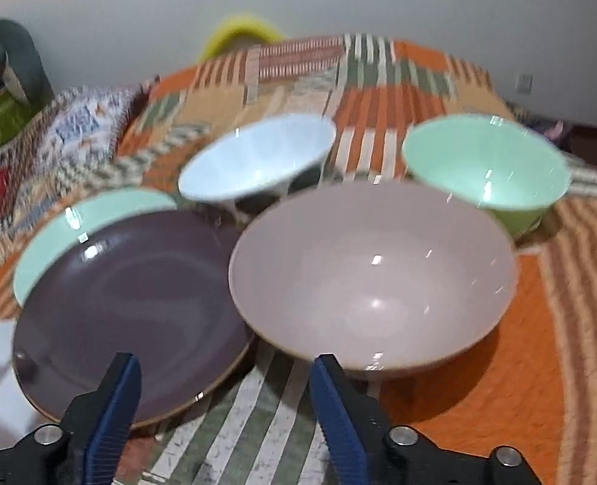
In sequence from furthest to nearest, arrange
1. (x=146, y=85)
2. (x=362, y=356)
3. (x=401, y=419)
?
(x=146, y=85) → (x=362, y=356) → (x=401, y=419)

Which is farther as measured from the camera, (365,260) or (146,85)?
(146,85)

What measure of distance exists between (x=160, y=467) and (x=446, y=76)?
70.0 cm

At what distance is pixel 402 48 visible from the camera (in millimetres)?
663

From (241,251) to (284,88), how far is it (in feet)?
1.543

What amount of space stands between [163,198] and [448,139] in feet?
0.935

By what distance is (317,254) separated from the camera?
24.9cm

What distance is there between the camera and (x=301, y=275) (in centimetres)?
24.0

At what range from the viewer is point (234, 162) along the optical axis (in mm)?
362

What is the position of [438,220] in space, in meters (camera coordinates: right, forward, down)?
(0.089, 0.226, -0.015)

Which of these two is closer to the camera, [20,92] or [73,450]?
[73,450]

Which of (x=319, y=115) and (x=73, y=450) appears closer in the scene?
(x=73, y=450)

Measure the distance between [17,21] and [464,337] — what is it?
190.6 cm

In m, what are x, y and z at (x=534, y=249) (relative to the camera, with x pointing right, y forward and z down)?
(0.177, 0.239, 0.001)

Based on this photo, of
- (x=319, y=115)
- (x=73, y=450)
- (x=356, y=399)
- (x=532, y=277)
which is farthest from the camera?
(x=319, y=115)

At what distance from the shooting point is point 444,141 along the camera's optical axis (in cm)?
32.0

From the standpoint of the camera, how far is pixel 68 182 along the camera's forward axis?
57.6cm

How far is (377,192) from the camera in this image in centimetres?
25.3

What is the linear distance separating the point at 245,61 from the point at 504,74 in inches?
52.63

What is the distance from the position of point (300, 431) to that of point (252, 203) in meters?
0.162

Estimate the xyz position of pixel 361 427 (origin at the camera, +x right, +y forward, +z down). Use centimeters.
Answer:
(1.7, 8.0, 4.3)

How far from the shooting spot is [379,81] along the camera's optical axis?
568 millimetres

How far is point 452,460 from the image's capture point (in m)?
0.072
